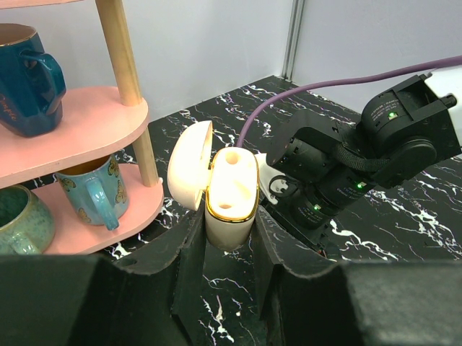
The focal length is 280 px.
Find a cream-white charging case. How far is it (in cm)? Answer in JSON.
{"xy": [228, 183], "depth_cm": 13.0}
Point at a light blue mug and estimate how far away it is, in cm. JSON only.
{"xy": [94, 187], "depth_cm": 37.6}
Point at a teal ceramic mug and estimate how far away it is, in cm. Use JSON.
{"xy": [26, 219], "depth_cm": 36.5}
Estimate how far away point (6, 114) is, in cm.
31.7
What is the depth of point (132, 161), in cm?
62.0
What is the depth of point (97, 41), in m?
0.549
